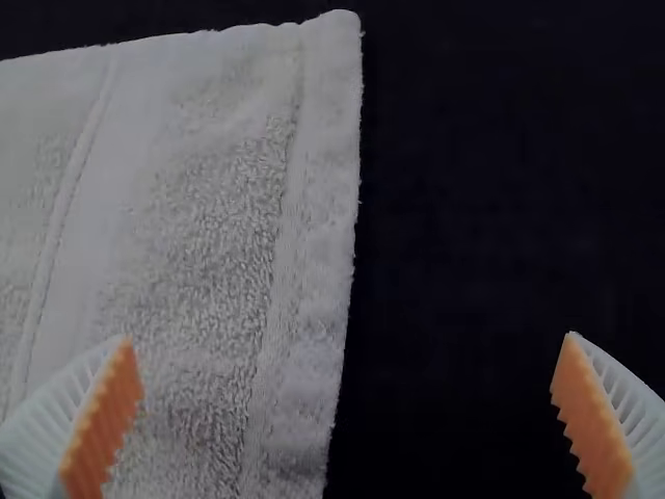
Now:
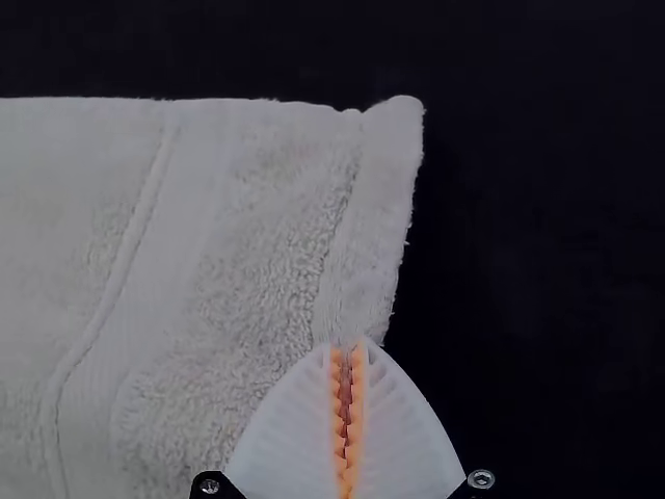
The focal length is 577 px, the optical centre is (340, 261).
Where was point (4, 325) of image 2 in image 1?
[13, 321]
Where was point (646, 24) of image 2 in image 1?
out of view
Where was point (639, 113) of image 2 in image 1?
out of view
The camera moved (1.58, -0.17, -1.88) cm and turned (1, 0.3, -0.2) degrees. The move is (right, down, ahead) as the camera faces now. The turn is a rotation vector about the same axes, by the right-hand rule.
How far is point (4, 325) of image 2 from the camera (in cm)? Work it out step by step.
Match in image 1: (13, 321)
Lens distortion: too large to triangulate
Estimated depth ≈ 16.2 cm
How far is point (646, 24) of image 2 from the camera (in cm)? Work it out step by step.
Match in image 1: out of view, so can't triangulate
Estimated depth ≈ 20.7 cm
